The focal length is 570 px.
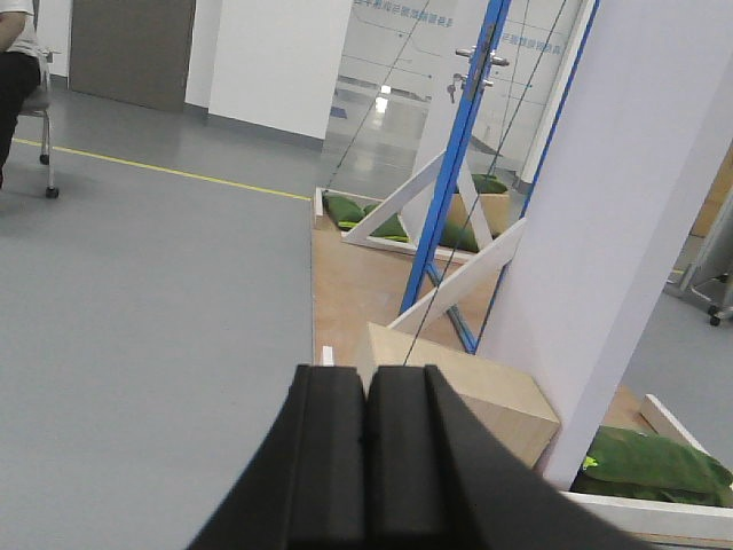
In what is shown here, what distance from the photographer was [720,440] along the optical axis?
2.066m

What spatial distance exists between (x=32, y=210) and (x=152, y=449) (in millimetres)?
1549

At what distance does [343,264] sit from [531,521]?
8.324 feet

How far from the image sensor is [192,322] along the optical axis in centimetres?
189.3

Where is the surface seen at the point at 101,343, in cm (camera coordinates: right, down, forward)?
(-76.7, 26.2, 167.3)

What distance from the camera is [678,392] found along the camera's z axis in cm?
234.7

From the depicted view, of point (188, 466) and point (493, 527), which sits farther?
point (188, 466)

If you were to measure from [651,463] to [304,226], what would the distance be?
2017mm

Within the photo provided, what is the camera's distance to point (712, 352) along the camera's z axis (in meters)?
2.842

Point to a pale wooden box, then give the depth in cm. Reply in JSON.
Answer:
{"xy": [481, 397], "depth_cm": 132.3}

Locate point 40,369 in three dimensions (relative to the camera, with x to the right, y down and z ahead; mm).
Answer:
(-848, 305, 1506)

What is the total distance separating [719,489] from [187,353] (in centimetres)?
152.2

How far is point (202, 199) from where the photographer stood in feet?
9.971

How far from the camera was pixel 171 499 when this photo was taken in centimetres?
121.6

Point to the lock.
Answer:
[459, 83]

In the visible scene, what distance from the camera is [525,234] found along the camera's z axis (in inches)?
68.72

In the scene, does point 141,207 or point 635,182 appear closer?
point 635,182

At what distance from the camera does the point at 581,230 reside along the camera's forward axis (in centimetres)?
144.4

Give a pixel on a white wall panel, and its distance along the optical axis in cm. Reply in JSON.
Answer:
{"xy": [584, 230], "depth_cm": 142.7}

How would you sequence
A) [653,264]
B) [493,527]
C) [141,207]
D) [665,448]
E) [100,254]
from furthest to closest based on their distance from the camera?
[141,207], [100,254], [665,448], [653,264], [493,527]

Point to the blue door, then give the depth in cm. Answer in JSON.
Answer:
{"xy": [455, 172], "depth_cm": 181.1}
